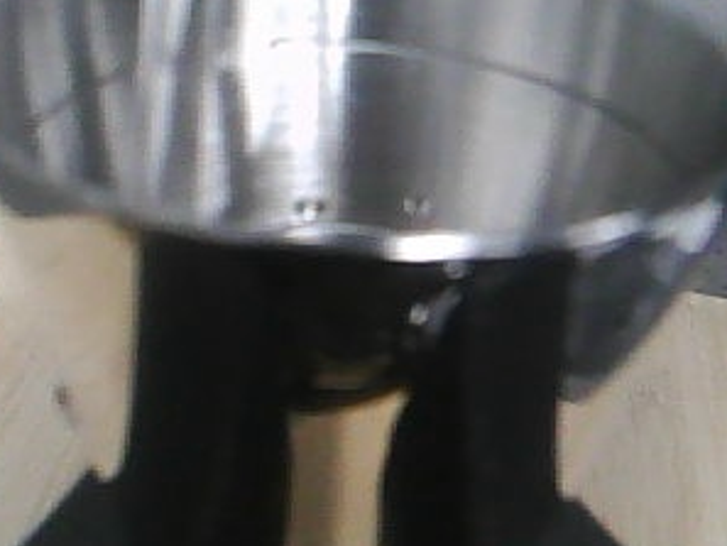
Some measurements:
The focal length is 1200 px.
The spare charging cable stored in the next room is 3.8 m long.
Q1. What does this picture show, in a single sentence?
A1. It is a blurry close-up of two black gripper fingers at the rim of a round, shiny metal container above a pale, wood-like surface.

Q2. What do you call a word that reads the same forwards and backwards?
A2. A word that reads the same in both directions is called a palindrome.

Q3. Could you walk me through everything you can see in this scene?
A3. A shiny, round metal container fills the upper part of the view, with its brushed inner wall and rim showing. Two black gripper fingers come up from the bottom towards its near edge, where a dark, glossy shape sits between them. Behind them is a pale, wood-like surface, and the whole picture is rather blurry.

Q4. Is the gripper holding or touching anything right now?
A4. Its dark fingers reach up to the rim of a shiny metal container and seem to be at or around its edge, though the blur makes a firm grip hard to confirm.

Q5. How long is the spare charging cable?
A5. The spare charging cable is 3.8 m long.

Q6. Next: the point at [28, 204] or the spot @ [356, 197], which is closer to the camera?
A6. The point at [28, 204]

